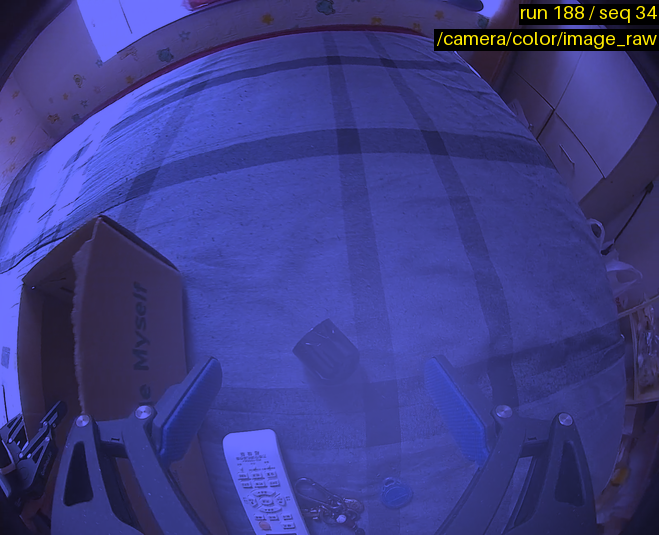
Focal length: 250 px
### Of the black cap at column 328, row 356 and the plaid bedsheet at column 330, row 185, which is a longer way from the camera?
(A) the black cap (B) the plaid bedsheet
B

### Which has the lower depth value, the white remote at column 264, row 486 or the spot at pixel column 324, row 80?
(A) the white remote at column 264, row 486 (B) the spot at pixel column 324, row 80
A

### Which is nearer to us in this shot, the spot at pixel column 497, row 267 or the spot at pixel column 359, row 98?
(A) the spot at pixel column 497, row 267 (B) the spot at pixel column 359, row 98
A

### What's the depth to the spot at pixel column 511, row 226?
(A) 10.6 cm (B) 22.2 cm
B

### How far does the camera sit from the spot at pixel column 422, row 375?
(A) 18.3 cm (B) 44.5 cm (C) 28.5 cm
A

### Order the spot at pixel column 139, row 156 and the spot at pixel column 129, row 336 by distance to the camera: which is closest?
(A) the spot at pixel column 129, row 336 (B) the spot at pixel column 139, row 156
A

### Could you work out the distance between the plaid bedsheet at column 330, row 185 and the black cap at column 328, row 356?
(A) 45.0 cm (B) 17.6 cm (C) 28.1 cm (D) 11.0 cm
B

